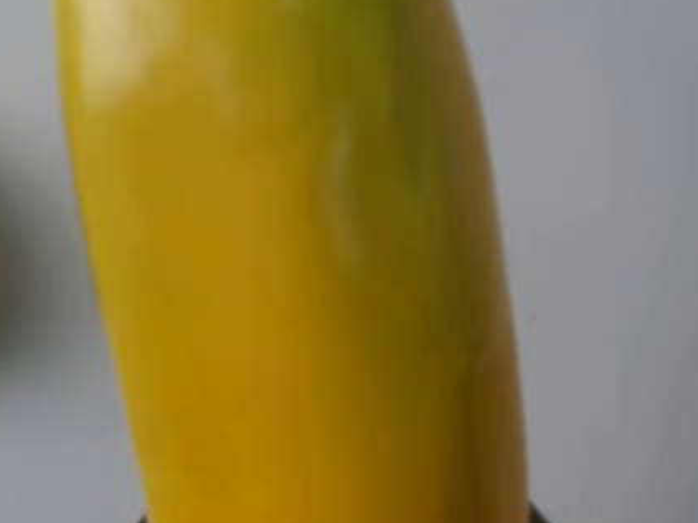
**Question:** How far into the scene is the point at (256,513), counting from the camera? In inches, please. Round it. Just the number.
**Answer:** 3

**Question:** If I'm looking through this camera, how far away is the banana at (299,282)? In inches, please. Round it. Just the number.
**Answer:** 3

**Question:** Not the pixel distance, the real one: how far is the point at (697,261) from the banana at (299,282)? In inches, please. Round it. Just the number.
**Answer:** 6

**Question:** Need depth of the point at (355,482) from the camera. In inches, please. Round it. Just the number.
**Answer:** 3

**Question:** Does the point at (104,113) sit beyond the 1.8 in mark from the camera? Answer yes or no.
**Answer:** yes

